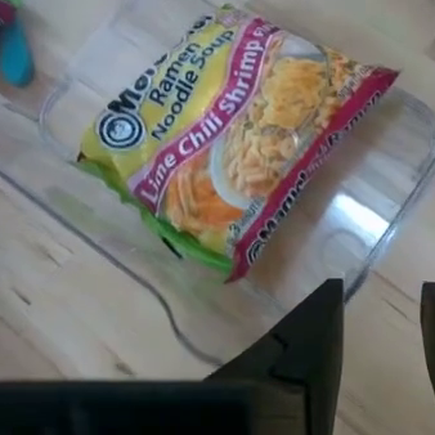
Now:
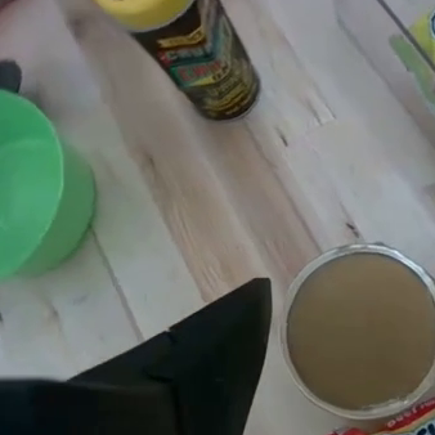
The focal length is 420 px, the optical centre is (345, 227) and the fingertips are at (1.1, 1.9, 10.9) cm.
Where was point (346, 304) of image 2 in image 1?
out of view
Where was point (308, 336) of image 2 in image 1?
out of view
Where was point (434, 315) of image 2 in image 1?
out of view
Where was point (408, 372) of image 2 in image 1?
out of view
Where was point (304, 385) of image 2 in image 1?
out of view
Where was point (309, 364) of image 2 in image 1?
out of view
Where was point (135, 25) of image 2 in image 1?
out of view
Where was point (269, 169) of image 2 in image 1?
[17, 336]
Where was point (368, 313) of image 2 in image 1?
out of view
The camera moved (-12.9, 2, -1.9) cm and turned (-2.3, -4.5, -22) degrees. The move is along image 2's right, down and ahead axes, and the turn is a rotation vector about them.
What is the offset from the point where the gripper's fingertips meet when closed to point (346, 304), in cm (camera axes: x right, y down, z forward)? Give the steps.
In image 1: out of view, so can't triangulate
Depth by eye ≈ 14.5 cm
Right of the camera = (x - centre x) * depth / focal length = (346 - 345) * 14.5 / 420 = 0.0 cm
Down from the camera = (y - centre y) * depth / focal length = (304 - 227) * 14.5 / 420 = 2.7 cm
Offset = (right, down, depth) - fingertips = (0.0, 2.7, 14.5) - (1.1, 1.9, 10.9) = (-1.1, 0.8, 3.6) cm
Between the fingers? no
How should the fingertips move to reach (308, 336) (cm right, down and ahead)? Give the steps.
In image 1: out of view, so can't triangulate
Depth by eye ≈ 14.4 cm
Right of the camera = (x - centre x) * depth / focal length = (308 - 345) * 14.4 / 420 = -1.3 cm
Down from the camera = (y - centre y) * depth / focal length = (336 - 227) * 14.4 / 420 = 3.7 cm
Offset = (right, down, depth) - fingertips = (-1.3, 3.7, 14.4) - (1.1, 1.9, 10.9) = (-2.4, 1.8, 3.5) cm
Between the fingers? no
